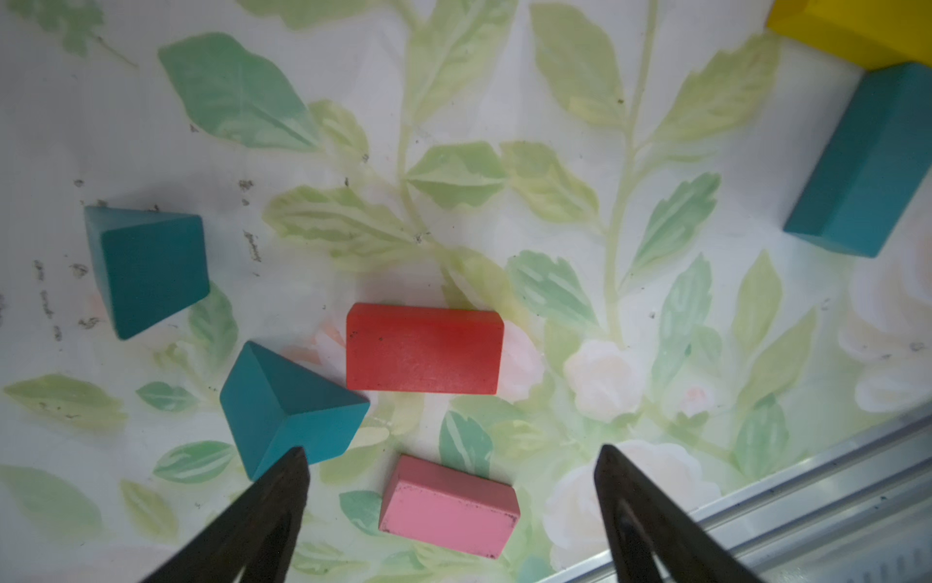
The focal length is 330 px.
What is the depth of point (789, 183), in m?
0.137
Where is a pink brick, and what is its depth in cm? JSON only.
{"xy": [448, 507], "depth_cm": 14.6}
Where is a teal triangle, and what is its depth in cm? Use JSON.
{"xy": [291, 409], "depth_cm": 11.9}
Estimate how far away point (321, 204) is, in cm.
12.4
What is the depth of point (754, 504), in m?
0.181
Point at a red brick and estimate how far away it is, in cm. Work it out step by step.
Pixel: (423, 348)
Edges: (345, 346), (501, 352)
Size in the image = sqrt((501 - 345)^2 + (352 - 346)^2) = 156 px
Real size: about 6.0 cm
Depth = focal length * real size / size in the image = 330 * 6.0 / 156 = 12.7 cm
